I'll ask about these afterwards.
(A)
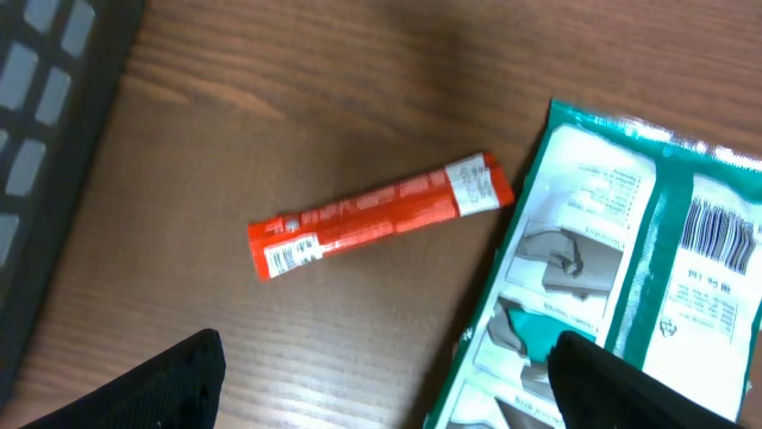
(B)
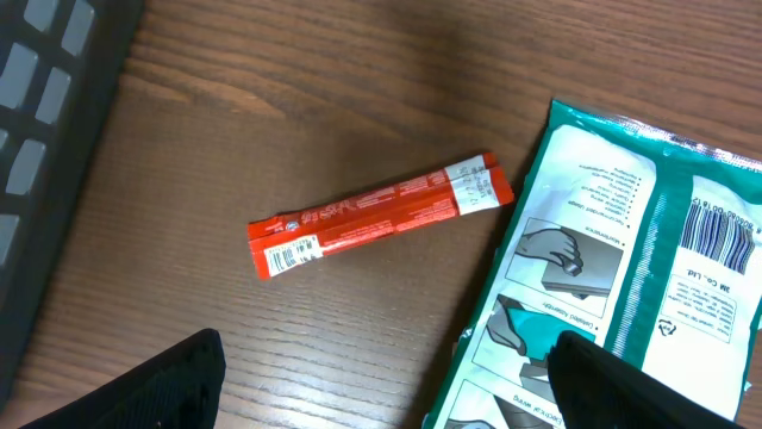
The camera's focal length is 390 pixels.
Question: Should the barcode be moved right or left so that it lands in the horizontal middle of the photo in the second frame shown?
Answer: left

